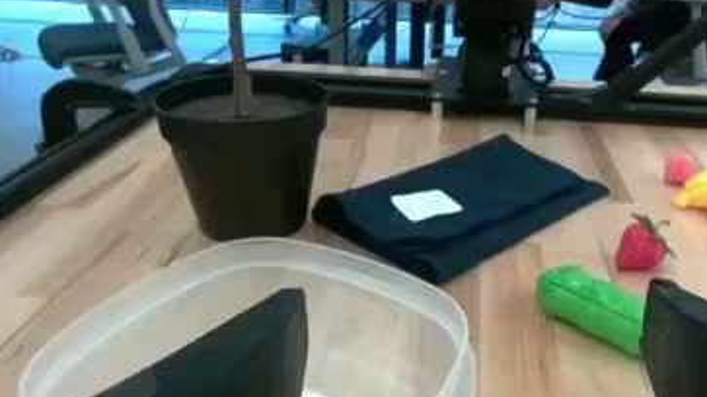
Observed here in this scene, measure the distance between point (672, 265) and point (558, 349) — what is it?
141 millimetres

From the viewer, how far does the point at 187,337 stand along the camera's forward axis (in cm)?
33.7

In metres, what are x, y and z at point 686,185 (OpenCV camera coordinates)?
(0.285, -0.011, 0.515)

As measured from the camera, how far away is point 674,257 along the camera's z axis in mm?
437

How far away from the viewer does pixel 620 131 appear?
2.248 ft

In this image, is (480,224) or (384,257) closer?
(384,257)

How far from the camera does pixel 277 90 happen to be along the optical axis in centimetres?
50.6

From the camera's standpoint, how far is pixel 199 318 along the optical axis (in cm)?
34.4

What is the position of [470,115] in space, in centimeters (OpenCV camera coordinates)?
(13.8, -9.6, 72.8)

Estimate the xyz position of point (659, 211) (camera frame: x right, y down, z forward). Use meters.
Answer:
(0.257, 0.011, 0.507)

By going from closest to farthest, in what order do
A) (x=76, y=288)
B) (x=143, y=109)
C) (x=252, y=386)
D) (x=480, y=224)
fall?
(x=252, y=386)
(x=76, y=288)
(x=480, y=224)
(x=143, y=109)

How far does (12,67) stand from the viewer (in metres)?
4.196

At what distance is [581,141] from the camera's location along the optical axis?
0.658 metres

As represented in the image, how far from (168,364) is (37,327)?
1.122 feet

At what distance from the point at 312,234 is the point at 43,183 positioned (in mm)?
241

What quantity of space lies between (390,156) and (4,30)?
489.5 cm

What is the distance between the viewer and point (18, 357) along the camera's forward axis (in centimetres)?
35.4

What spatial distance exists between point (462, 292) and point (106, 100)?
0.459 m

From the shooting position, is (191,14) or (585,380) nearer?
(585,380)

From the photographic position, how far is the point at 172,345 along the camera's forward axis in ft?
1.080

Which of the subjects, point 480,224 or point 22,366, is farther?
point 480,224

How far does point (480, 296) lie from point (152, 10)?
9.527 ft

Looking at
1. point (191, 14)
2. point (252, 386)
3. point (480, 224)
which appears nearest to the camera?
point (252, 386)
